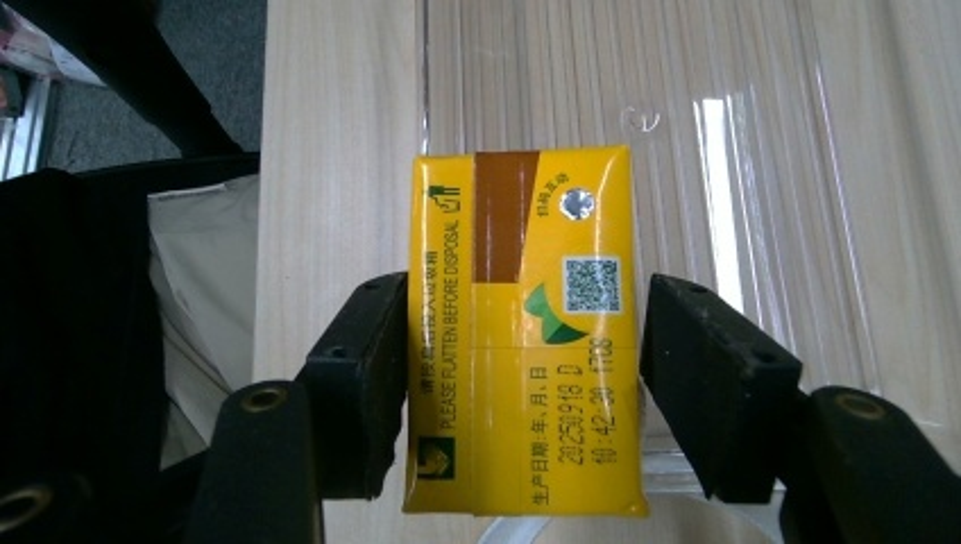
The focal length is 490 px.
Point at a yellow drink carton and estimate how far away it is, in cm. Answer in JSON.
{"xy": [522, 329], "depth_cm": 8.3}
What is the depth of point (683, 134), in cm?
20.7
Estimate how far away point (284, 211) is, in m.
0.214
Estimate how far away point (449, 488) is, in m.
0.080
